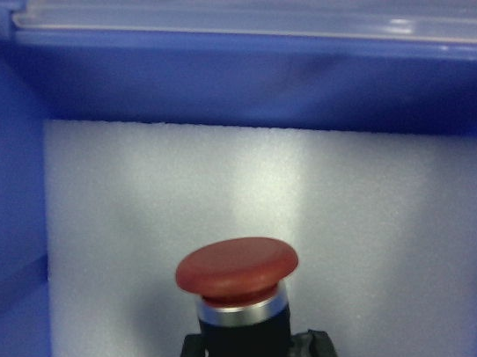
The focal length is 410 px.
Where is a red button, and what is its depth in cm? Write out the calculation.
Location: (237, 272)
Edge pixels: (176, 281), (296, 264)
Size in the image = √((296 − 176)² + (281 − 264)²) = 121 px
Real size ≈ 4.2 cm
Distance from the camera = focal length × real size ÷ size in the image = 410 × 4.2 ÷ 121 = 14.2 cm
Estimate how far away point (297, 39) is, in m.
0.117
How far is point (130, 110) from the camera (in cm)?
15.1
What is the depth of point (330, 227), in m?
0.159
